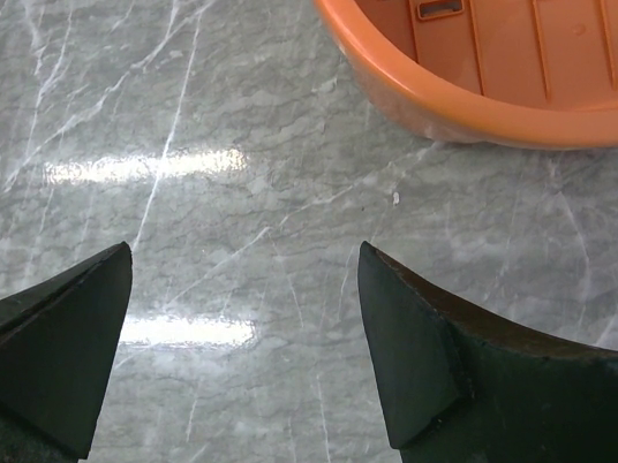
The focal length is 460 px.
- Give the depth of the orange basket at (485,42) relative to the camera. In inches, please.
- Depth: 10.0 inches.
- Need the left-right offset of the orange basket wrt the fingertips. In inches, please.
- 5.2 inches right, approximately.
